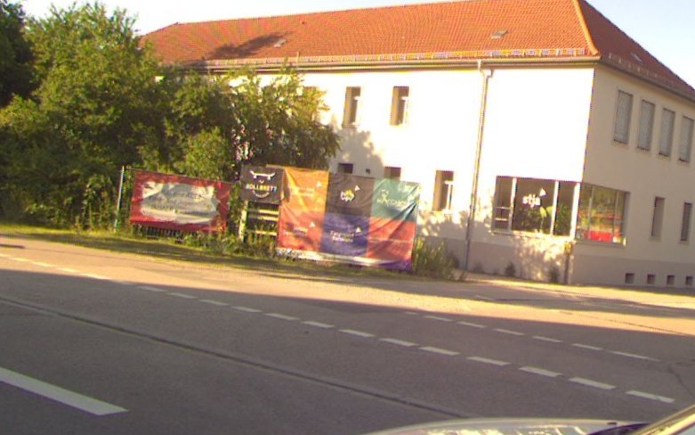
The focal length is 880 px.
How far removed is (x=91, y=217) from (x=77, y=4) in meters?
10.2

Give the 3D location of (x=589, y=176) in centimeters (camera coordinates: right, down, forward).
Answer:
(923, -151, 3262)

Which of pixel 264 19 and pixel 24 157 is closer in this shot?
pixel 24 157

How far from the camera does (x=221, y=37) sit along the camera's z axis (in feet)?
185

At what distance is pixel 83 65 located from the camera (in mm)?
30668

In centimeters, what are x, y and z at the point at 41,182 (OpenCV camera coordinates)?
(-868, -96, 2722)

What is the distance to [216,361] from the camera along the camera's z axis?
30.1 feet

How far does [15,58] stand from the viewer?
37673 millimetres

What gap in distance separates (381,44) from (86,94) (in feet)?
59.7

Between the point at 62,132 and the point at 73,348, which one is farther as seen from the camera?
the point at 62,132

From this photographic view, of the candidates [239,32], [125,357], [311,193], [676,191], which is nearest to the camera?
[125,357]

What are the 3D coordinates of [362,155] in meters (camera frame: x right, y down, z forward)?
(0.78, -2.72, 40.67)

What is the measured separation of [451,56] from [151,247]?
713 inches

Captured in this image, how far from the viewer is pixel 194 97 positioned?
29.3 metres

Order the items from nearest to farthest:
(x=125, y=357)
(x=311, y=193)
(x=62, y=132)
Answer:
1. (x=125, y=357)
2. (x=311, y=193)
3. (x=62, y=132)

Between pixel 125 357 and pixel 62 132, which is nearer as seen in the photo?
pixel 125 357

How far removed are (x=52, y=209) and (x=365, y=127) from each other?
17117mm

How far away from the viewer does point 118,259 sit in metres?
19.8

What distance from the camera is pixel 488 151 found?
116ft

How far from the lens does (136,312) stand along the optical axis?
12100mm

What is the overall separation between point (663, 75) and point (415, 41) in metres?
11.9

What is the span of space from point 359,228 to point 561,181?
1069 cm

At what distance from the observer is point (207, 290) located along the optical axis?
15.7 m
